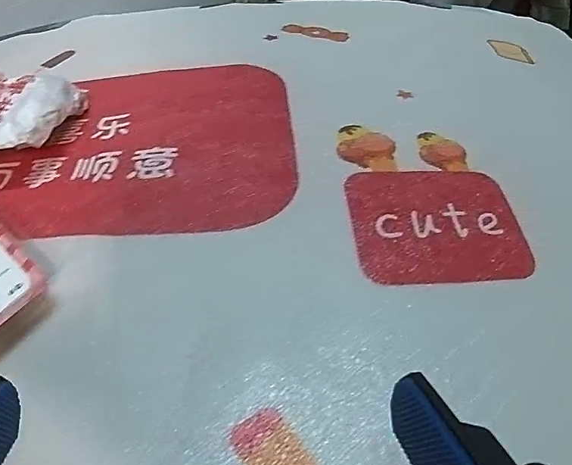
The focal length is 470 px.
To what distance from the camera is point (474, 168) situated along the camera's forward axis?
25.8cm

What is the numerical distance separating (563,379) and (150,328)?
180mm

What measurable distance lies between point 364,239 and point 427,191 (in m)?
0.053

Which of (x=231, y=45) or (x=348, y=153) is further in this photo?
(x=231, y=45)

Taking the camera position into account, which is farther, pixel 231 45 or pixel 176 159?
pixel 231 45

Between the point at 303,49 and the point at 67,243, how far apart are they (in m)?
0.248

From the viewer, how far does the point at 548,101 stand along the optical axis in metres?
0.322

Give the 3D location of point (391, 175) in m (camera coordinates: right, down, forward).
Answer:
(0.059, -0.031, 0.252)

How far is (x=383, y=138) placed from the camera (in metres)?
0.277

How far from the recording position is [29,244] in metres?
0.217

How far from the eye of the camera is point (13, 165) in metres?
0.265

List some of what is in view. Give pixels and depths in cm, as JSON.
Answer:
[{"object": "bench", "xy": [206, 312], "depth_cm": 19.2}, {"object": "crumpled wrapper", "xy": [2, 119], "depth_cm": 24.1}]

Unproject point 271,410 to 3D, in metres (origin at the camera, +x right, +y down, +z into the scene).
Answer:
(-0.004, 0.065, 0.162)

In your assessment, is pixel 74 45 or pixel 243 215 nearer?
pixel 243 215

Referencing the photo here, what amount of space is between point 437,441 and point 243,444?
0.281 feet

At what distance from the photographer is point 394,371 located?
17.3 cm

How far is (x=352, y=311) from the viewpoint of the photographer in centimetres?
19.2

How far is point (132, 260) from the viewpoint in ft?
0.691
